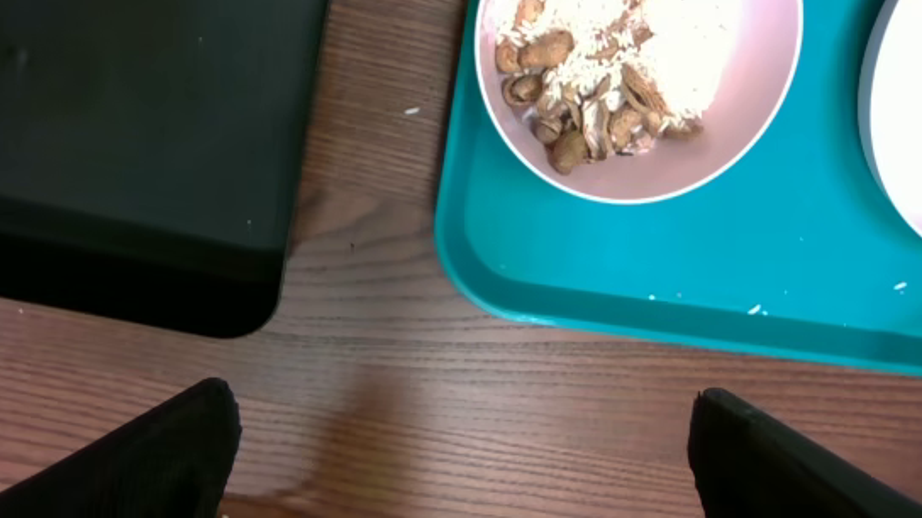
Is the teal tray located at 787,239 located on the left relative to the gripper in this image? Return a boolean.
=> False
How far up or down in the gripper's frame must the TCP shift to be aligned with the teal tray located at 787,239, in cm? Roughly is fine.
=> Down by 6cm.
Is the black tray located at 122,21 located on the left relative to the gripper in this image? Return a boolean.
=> True
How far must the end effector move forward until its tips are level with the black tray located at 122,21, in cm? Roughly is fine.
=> 17cm.
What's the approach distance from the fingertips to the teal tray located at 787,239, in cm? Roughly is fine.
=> 17cm.
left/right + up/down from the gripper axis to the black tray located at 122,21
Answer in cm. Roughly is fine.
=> Left by 14cm and up by 4cm.
